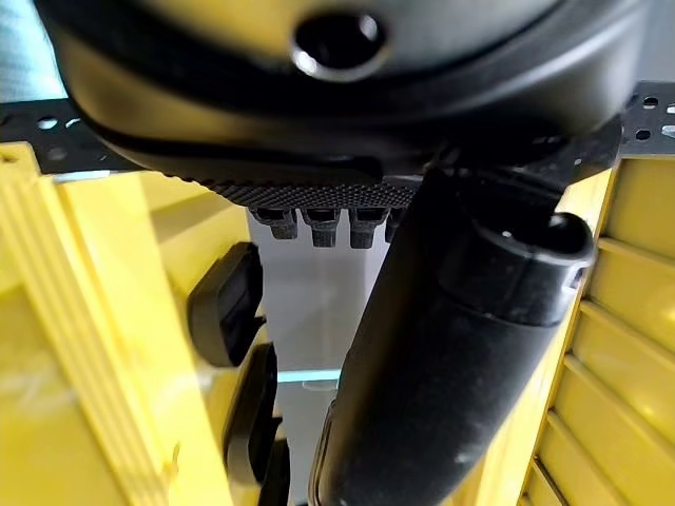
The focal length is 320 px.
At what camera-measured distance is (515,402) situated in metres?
0.074

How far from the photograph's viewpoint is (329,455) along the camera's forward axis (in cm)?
9.3

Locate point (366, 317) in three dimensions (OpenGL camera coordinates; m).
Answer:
(0.003, -0.013, -0.081)

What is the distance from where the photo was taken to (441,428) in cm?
7.5

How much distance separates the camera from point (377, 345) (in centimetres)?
7.6

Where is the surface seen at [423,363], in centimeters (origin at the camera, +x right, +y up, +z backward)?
(1.5, -2.1, -7.1)

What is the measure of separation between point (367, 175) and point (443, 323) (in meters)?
0.034

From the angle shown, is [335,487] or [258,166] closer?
[258,166]

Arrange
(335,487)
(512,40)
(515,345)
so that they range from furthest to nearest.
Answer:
(335,487), (515,345), (512,40)

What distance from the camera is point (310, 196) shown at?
0.088 metres

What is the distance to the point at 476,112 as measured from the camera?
1.96 inches

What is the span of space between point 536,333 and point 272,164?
0.204 feet

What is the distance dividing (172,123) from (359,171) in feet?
0.115

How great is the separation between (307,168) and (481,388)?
0.195 feet

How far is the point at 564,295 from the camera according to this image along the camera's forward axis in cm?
6.1

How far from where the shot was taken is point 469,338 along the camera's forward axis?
0.066 metres

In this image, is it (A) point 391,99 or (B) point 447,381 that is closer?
(A) point 391,99

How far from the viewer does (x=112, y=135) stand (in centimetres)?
6.1

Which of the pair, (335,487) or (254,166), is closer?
(254,166)

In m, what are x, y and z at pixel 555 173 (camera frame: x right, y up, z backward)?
(0.035, 0.016, -0.055)

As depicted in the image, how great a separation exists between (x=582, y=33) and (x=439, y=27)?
0.018 metres

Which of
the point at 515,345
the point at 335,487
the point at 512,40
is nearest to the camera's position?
the point at 512,40
